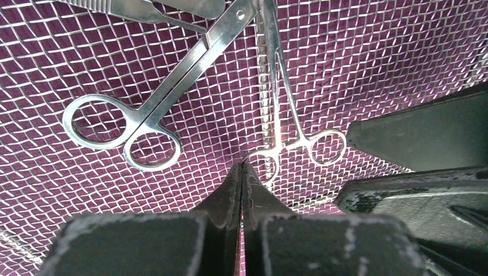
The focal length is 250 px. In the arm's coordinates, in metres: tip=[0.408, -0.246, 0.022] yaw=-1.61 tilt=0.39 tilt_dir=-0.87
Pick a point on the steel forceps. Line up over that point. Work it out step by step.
Steel forceps: at (275, 98)
Where the gripper would land: (239, 162)
Error right in the picture ≈ 0.020 m
Error up in the picture ≈ 0.042 m
Picture right, in the arm's axes = (cos(yaw), sin(yaw)) = (cos(-1.61), sin(-1.61)) = (-0.039, -0.999)
Picture up, in the arm's axes = (-sin(yaw), cos(yaw)) = (0.999, -0.039)
Move = error right × picture right + error up × picture up = 0.020 × (-0.039, -0.999) + 0.042 × (0.999, -0.039) = (0.041, -0.022) m
New position = tip + move = (0.408, -0.246) + (0.041, -0.022) = (0.449, -0.268) m
Length of the move = √(0.041² + (-0.022)²) = 0.047 m
Lined up already (within 0.02 m)? 0.047 ≥ 0.02, so no
